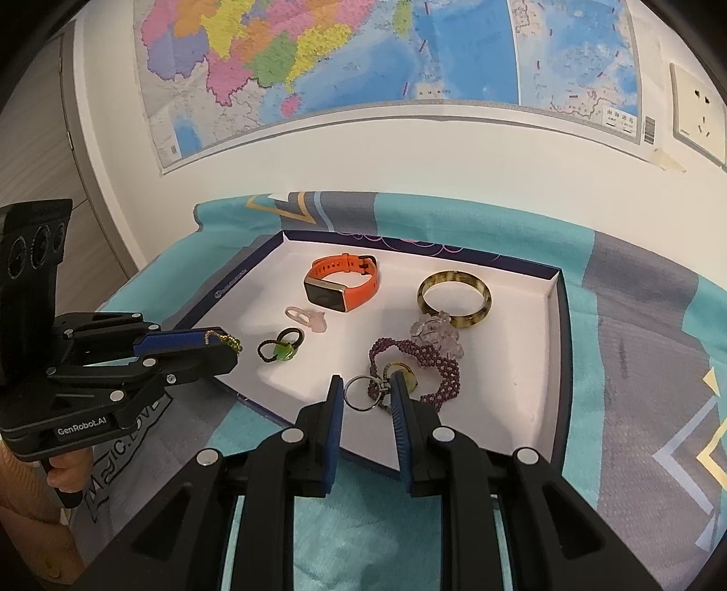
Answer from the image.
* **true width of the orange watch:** 2.5 inches.
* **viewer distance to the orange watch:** 8.9 inches.
